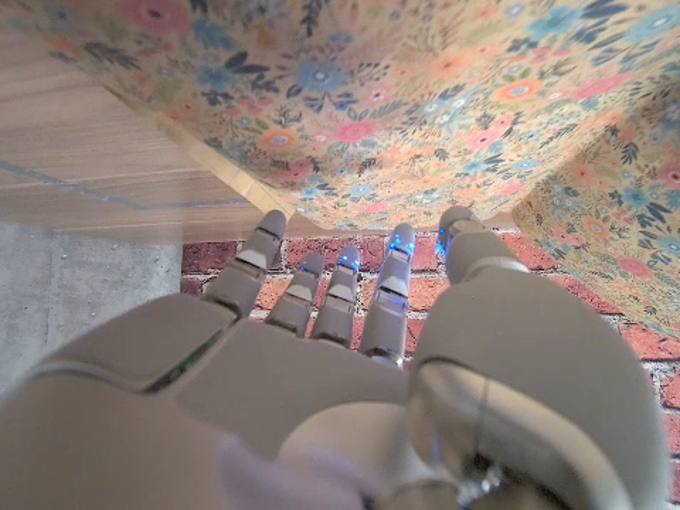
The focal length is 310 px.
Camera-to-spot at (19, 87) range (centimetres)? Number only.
16.6
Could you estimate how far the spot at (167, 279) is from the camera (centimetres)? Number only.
65.9
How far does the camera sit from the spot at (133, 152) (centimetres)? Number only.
23.8
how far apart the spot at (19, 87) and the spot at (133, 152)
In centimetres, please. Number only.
7.3
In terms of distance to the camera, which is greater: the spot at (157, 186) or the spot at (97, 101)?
spot at (157, 186)
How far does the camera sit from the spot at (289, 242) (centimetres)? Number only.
61.2
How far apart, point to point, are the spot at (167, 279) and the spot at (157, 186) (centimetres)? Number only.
40.5
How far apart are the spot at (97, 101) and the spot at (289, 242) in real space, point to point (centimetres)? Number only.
44.0
